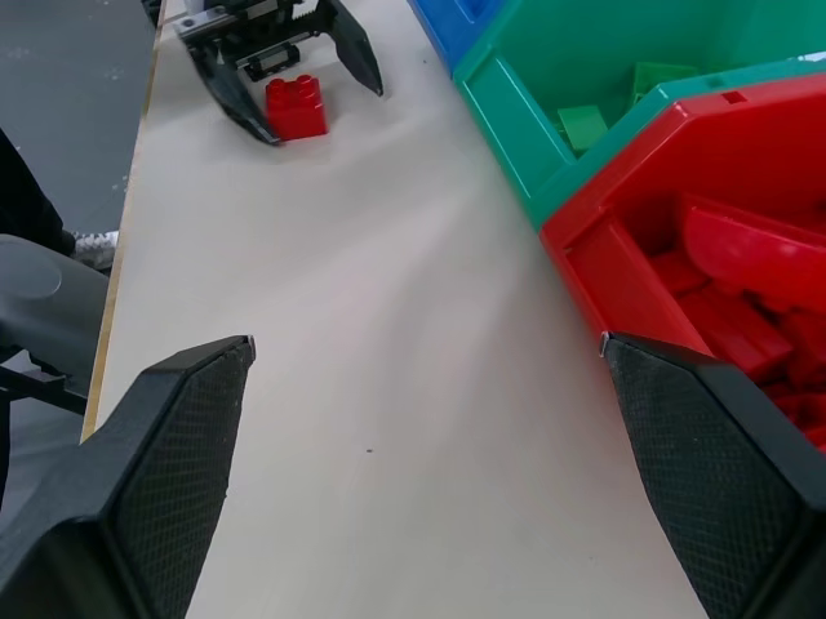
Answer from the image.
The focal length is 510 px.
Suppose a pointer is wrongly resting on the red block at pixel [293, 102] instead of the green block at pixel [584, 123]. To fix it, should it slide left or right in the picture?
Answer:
right
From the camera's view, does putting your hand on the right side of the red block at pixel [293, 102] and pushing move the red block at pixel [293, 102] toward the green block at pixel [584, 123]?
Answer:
no
